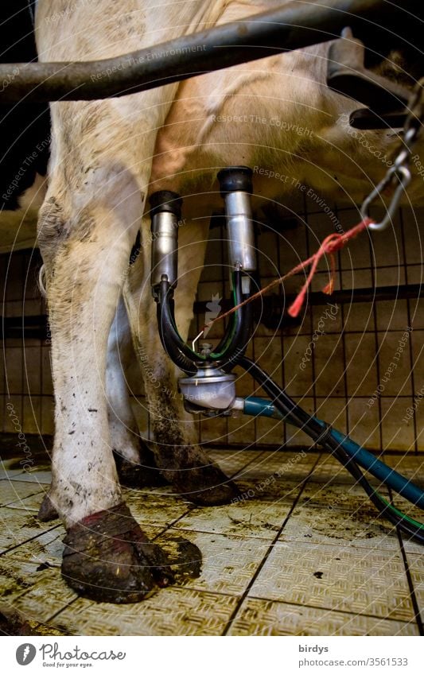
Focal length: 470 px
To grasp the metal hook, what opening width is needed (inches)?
The width of the metal hook is 1.4 inches.
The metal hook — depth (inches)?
Relative to the camera, the metal hook sits at a depth of 23.6 inches.
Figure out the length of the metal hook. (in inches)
Measured along its longest side, the metal hook is about 3.7 inches.
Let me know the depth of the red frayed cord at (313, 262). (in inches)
The range from the camera to the red frayed cord at (313, 262) is 28.5 inches.
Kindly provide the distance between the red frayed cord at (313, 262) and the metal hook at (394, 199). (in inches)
The distance of the red frayed cord at (313, 262) from the metal hook at (394, 199) is about 6.2 inches.
